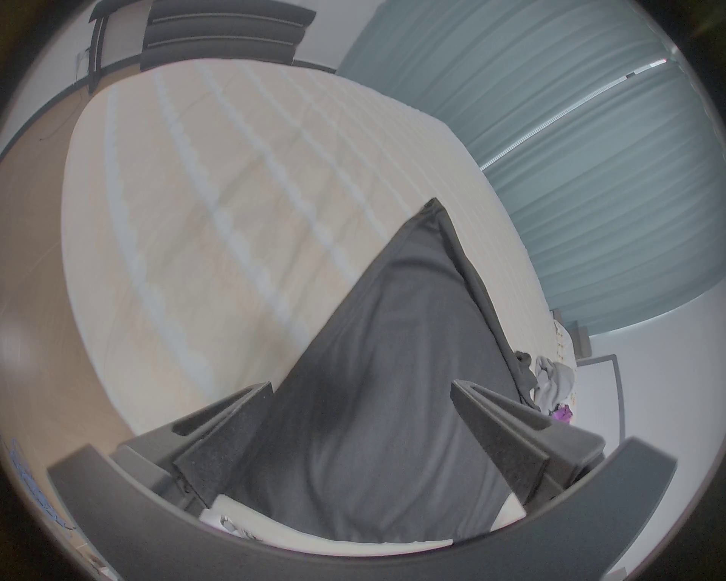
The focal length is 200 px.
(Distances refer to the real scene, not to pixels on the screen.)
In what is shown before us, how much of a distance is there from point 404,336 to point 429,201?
0.217 meters

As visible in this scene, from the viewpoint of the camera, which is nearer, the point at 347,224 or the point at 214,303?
the point at 214,303

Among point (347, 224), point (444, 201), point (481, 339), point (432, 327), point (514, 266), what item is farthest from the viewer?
point (514, 266)

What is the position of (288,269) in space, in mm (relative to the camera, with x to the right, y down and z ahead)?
(-62, -17, 157)

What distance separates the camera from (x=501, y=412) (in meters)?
0.052

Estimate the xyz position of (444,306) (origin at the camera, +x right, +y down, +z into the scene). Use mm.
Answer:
(113, 22, 255)

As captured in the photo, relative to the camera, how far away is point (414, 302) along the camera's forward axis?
0.224m

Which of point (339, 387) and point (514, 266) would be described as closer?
point (339, 387)

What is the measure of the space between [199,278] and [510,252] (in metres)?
0.855

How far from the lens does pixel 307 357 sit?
142mm

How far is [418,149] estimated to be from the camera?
0.413 m

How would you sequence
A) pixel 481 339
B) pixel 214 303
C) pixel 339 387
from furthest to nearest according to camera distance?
pixel 481 339, pixel 339 387, pixel 214 303

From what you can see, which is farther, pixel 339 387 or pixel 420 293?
pixel 420 293

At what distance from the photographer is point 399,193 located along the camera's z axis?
28.5 cm

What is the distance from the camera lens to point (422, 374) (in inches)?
7.90

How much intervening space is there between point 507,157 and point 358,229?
1507mm

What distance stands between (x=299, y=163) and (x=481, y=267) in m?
0.391

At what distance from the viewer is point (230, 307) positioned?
12.5 centimetres

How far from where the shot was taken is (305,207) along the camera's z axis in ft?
0.599

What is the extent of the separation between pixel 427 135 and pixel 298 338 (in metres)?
0.733

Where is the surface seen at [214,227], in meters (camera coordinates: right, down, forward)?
(-0.118, -0.050, 0.130)

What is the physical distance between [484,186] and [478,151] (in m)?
0.643

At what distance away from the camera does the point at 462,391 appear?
0.245 feet
